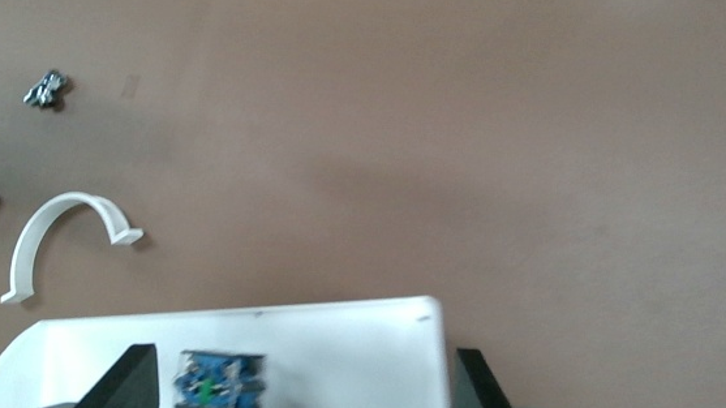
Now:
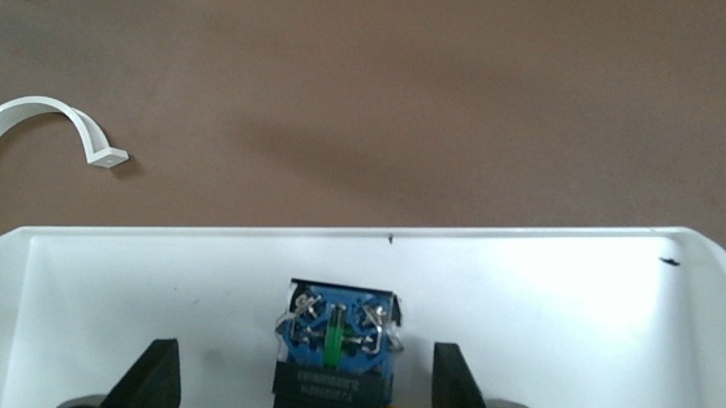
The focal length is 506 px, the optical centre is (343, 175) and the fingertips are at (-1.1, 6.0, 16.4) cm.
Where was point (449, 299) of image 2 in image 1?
[294, 352]
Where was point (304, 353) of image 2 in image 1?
[189, 398]
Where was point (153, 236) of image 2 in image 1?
[120, 324]
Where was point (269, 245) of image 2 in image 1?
[187, 323]
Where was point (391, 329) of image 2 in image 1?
[242, 378]
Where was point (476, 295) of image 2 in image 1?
[310, 348]
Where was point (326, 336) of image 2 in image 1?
[201, 386]
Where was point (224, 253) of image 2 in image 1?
[162, 332]
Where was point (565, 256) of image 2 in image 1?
[364, 320]
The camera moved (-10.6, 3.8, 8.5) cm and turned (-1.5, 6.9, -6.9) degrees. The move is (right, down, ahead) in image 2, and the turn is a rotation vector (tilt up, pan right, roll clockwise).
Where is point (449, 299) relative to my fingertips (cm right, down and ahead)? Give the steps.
Match in image 1: (294, 352)
Lens distortion: small
Corrected for the turn = (294, 352) rotated by (1.5, -6.9, 6.9) degrees = (212, 330)
Parallax in x = 212 - 449 = -237 px
Pixels from centre = 212 - 343 = -131 px
Depth = (focal length * move right - pixels from centre * move ahead) / parallax = (506 * (-10.6) - (-131) * 8.5) / (-237) = (-5363.6 - (-1113.5)) / (-237) = -4250.1 / (-237) = 17.9 cm
Right of the camera = (x - centre x) * depth / focal length = (449 - 343) * 17.9 / 506 = 3.7 cm
Down from the camera = (y - centre y) * depth / focal length = (299 - 175) * 17.9 / 506 = 4.4 cm
From the fingertips = (right, down, depth) - fingertips = (3.7, 4.4, 17.9) - (-1.1, 6.0, 16.4) = (4.8, -1.6, 1.5) cm
Would closing now pinch that exact spot? no
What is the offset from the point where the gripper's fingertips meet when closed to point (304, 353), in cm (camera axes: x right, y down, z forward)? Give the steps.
Match in image 1: (189, 398)
Lens distortion: small
Corrected for the turn = (189, 398) rotated by (1.5, -6.9, 6.9) degrees = (95, 368)
Parallax in x = 95 - 304 = -209 px
Pixels from centre = 95 - 343 = -248 px
Depth = (focal length * move right - pixels from centre * move ahead) / parallax = (506 * (-10.6) - (-248) * 8.5) / (-209) = (-5363.6 - (-2108)) / (-209) = -3255.6 / (-209) = 15.6 cm
Right of the camera = (x - centre x) * depth / focal length = (304 - 343) * 15.6 / 506 = -1.2 cm
Down from the camera = (y - centre y) * depth / focal length = (353 - 175) * 15.6 / 506 = 5.5 cm
From the fingertips = (right, down, depth) - fingertips = (-1.2, 5.5, 15.6) - (-1.1, 6.0, 16.4) = (-0.1, -0.5, -0.8) cm
Would closing now pinch that exact spot? yes
